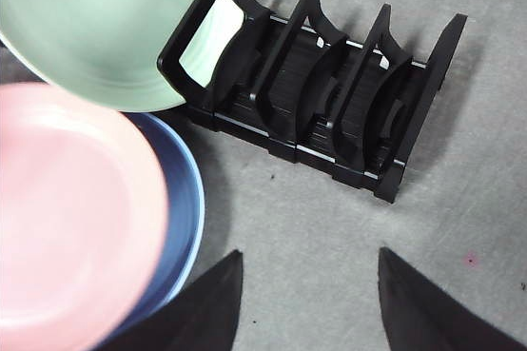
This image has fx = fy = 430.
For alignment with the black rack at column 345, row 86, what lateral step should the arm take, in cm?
Right by 2.4 cm.
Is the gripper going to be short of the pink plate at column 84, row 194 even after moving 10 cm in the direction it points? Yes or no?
Yes.
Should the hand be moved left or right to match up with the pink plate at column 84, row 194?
Left.
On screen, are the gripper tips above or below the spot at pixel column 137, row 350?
Above.
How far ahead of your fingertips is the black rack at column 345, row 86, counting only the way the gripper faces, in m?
Approx. 0.169 m.
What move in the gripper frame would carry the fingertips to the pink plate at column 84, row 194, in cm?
Left by 17.8 cm, then down by 7.7 cm, then forward by 20.5 cm.
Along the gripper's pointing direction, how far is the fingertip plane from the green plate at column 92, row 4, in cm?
Approx. 22.9 cm.
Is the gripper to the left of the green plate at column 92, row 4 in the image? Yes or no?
No.
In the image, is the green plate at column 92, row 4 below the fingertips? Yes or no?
No.
